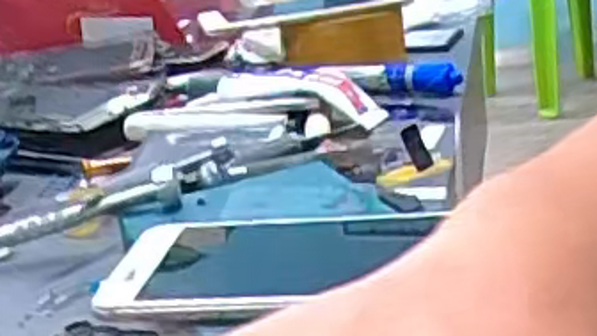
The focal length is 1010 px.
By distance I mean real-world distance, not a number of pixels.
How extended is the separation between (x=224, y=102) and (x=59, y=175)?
10.8 cm

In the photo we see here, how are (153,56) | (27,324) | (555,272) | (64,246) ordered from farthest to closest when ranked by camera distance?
1. (153,56)
2. (64,246)
3. (27,324)
4. (555,272)

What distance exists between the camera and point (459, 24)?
902 mm

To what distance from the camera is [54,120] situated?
2.082ft

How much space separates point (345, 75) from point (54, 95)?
20.3cm

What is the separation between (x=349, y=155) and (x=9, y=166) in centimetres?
21.7

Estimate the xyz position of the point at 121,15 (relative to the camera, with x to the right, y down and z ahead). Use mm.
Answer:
(-144, -125, 824)

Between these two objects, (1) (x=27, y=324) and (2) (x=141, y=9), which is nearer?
(1) (x=27, y=324)

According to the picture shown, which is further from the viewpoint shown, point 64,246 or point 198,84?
point 198,84

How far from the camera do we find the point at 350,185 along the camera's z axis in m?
0.492

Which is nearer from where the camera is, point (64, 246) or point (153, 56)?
point (64, 246)

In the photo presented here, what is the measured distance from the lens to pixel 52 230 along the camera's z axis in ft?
1.593

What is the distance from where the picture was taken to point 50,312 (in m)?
0.433

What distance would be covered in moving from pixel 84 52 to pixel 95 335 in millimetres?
437

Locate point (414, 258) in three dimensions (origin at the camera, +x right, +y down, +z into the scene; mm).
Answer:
(29, 22, 252)

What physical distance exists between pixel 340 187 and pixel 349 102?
0.499ft

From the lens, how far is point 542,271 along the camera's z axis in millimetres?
237

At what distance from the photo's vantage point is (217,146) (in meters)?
0.542

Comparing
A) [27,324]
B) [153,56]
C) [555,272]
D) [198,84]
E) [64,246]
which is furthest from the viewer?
[153,56]

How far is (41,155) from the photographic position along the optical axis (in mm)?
616

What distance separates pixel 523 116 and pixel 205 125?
7.851ft

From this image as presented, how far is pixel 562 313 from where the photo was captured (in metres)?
0.222

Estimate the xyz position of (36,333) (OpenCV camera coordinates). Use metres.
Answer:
(-0.105, 0.066, 0.415)
